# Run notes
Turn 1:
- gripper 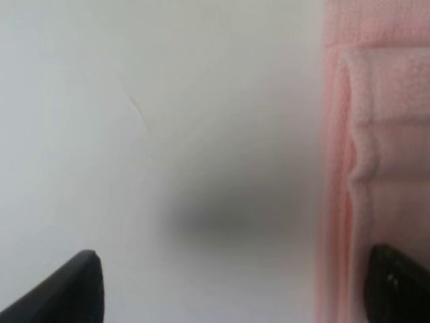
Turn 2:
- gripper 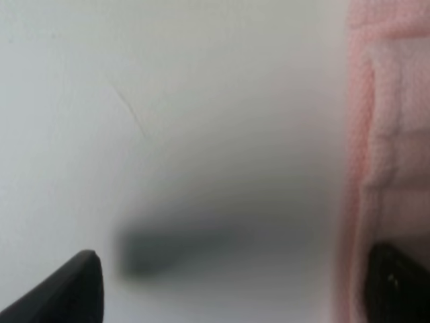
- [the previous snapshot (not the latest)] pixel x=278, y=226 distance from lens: 142mm
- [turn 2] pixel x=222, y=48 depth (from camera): 104mm
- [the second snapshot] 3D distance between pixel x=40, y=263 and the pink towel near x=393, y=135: 109mm
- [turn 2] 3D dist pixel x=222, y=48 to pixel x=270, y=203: 45mm
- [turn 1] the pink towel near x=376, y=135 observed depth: 114mm
